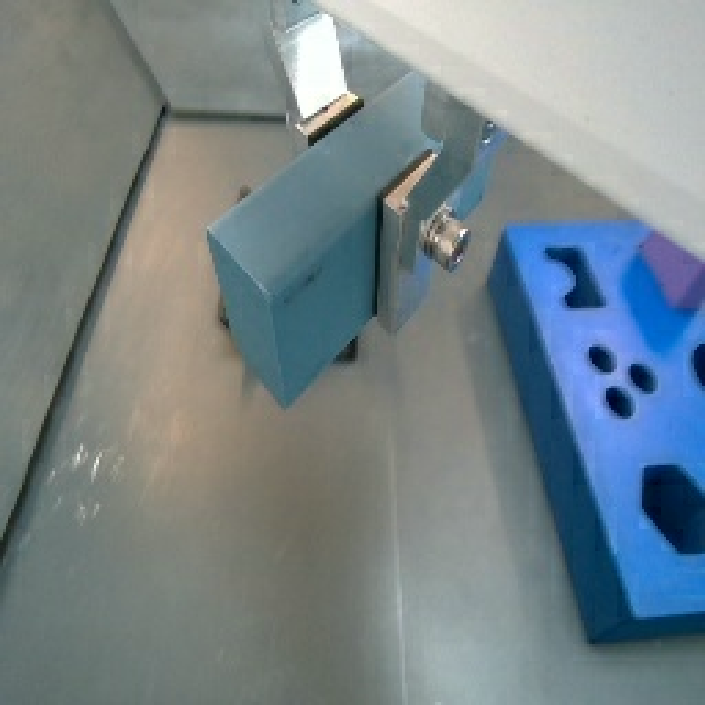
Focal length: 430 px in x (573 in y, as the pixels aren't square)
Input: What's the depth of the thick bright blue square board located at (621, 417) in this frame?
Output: ~28.4cm
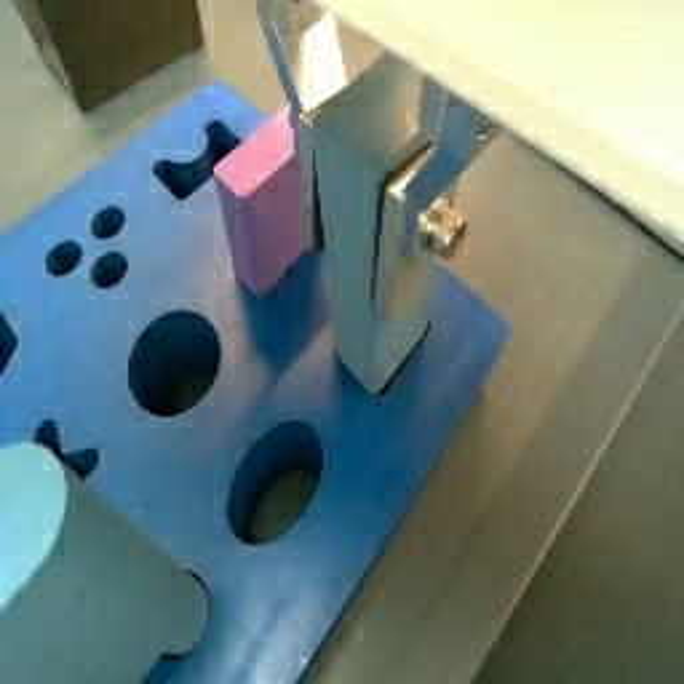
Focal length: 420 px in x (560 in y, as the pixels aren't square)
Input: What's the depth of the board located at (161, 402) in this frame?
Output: ~22.7cm
